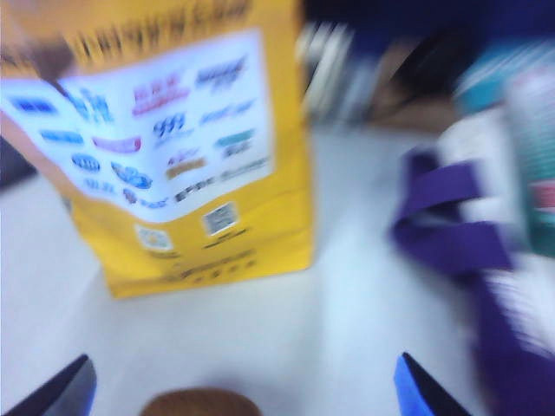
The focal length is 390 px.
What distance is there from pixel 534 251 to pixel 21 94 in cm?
28.4

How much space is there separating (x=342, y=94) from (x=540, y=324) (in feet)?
1.16

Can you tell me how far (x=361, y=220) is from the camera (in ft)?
1.14

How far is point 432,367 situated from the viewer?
0.839 ft

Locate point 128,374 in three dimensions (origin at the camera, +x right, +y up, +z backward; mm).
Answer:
(-100, -110, -258)

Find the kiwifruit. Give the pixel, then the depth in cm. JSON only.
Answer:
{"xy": [201, 403], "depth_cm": 20.3}

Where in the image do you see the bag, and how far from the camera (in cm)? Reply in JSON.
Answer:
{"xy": [174, 147], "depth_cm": 18.1}

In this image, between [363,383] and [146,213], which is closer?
[146,213]

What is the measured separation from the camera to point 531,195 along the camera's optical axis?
0.25 meters

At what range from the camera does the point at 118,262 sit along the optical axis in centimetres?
26.3

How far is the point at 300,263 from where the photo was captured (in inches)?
11.89

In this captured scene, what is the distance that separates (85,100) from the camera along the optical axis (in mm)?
153

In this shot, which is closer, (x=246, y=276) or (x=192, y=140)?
(x=192, y=140)

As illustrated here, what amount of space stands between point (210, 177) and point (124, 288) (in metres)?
0.14

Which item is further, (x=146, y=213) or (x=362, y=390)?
(x=362, y=390)

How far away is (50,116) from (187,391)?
0.15m

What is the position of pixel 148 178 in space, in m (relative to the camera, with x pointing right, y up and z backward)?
(-0.063, 0.013, -0.185)

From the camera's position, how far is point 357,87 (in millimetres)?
508

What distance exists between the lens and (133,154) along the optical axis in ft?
0.57
